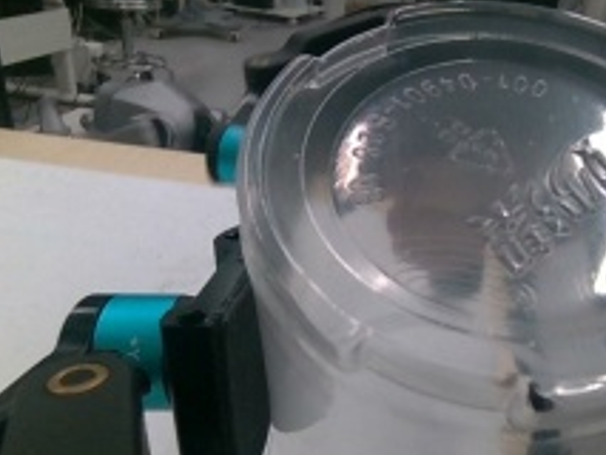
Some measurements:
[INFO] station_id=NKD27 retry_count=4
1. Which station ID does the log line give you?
The station ID is NKD27.
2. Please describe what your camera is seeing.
A clear plastic container with raised lettering on its round end sits by black and teal gripper parts, with a white surface and a cluttered grey floor behind.
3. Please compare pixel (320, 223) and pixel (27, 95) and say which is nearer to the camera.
pixel (320, 223)
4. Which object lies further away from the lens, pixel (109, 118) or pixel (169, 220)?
pixel (109, 118)
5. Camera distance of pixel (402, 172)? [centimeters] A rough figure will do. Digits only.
7
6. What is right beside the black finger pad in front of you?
A clear plastic container
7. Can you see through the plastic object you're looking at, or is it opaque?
See-through
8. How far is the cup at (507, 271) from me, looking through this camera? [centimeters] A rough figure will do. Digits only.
6
